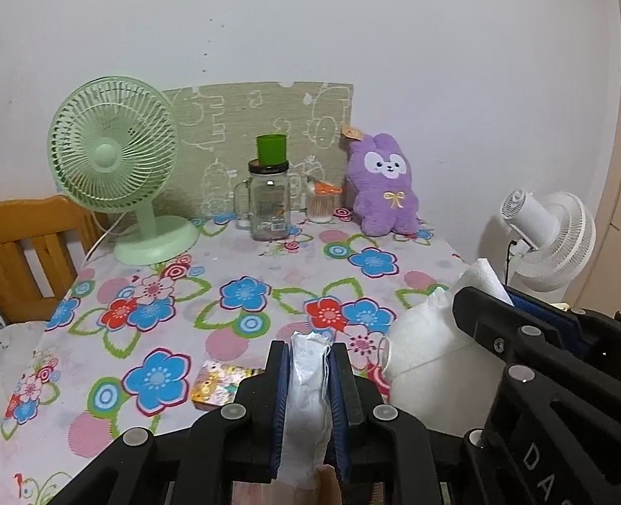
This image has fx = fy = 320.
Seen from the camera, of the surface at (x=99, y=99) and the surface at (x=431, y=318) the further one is the surface at (x=99, y=99).
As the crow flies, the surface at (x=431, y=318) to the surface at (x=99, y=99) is forty-six centimetres.
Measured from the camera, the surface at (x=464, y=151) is seventy-one centimetres away.
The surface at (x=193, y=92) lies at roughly fifty-four centimetres from the camera.
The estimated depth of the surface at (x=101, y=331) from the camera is thirty-five centimetres.
